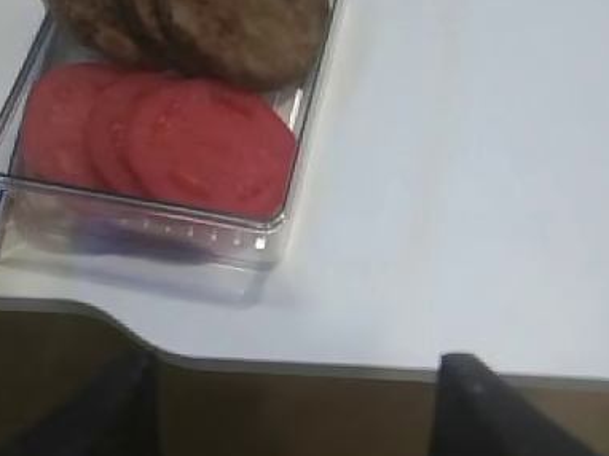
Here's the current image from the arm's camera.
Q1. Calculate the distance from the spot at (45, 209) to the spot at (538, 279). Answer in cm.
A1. roughly 22.4cm

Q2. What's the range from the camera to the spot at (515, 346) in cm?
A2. roughly 33.6cm

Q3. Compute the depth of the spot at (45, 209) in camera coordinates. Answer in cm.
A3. roughly 35.2cm

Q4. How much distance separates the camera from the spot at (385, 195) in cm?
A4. roughly 37.5cm

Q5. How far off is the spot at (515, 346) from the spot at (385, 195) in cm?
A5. roughly 9.4cm

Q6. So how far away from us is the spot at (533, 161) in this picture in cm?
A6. roughly 38.2cm

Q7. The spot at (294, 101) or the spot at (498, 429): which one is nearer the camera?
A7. the spot at (498, 429)

